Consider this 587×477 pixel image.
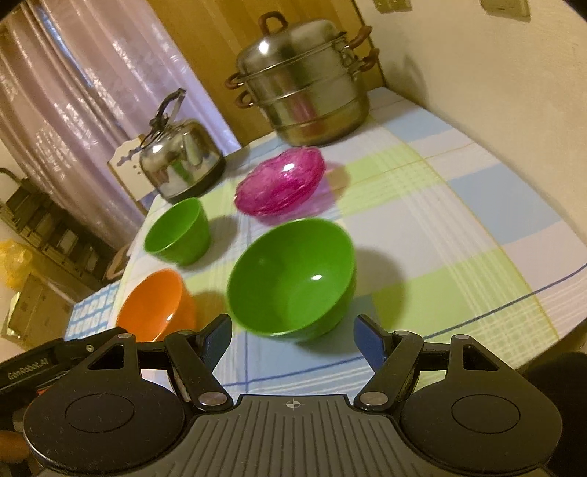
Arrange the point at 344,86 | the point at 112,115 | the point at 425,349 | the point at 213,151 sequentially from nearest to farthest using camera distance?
the point at 425,349 → the point at 344,86 → the point at 213,151 → the point at 112,115

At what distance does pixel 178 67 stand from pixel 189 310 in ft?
5.186

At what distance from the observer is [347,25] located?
0.581 m

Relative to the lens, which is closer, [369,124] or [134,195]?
[369,124]

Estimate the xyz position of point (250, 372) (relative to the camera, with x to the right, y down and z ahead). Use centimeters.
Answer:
(-5.2, 14.8, 31.9)

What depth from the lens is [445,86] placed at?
0.413 meters

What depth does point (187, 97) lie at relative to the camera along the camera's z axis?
1.422 metres

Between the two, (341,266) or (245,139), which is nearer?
(341,266)

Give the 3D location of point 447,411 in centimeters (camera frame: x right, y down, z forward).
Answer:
(3.6, 3.6, 4.8)

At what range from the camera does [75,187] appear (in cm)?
165.1

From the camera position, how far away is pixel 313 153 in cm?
49.6

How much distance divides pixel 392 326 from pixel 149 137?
2.707ft

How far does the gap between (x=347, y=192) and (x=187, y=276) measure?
338 mm

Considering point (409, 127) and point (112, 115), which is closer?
point (409, 127)

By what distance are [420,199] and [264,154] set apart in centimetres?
47.6

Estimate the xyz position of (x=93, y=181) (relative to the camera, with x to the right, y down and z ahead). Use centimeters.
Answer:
(-151.2, -55.2, 164.0)

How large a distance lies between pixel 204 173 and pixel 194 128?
133 mm

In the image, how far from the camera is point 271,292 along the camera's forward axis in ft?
1.139

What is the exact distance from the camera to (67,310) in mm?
1356

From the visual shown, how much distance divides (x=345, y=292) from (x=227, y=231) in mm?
363

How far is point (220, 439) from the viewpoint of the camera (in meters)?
0.044

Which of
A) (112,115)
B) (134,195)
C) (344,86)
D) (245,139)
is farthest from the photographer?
(134,195)

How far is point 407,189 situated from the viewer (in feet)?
1.314
